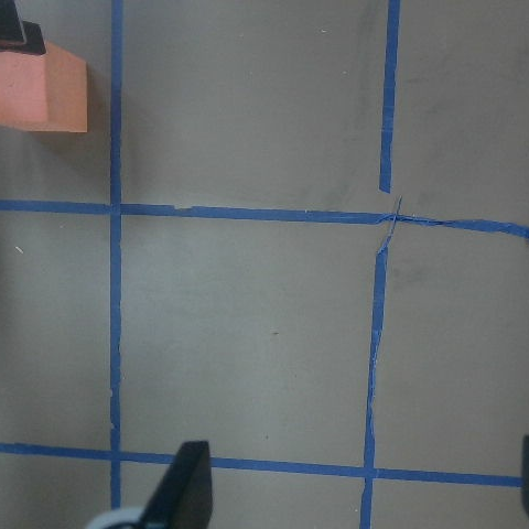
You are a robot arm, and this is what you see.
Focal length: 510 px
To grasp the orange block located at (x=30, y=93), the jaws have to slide left.
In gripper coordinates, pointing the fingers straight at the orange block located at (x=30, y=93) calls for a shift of 24.6 centimeters left and 16.8 centimeters up.
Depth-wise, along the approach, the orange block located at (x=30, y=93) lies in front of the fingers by 25.7 centimeters.
